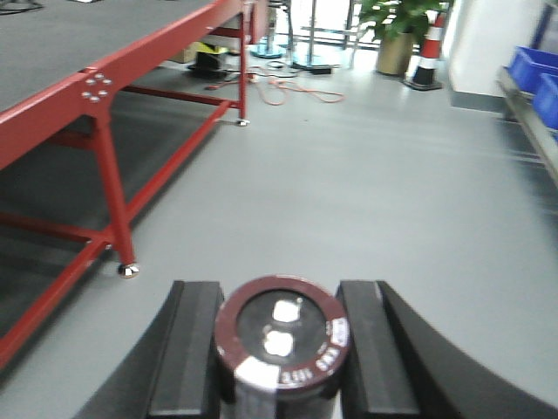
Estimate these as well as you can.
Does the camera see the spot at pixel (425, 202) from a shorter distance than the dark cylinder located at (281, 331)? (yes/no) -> no
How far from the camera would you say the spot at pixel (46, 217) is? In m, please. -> 1.872 meters, roughly.
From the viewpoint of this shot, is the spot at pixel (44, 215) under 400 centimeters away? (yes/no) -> yes
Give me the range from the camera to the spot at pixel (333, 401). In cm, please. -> That's 10.1 centimeters.
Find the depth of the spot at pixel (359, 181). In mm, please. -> 2150 millimeters from the camera.
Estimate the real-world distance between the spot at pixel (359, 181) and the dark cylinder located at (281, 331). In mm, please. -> Around 2089 millimeters, point to point.
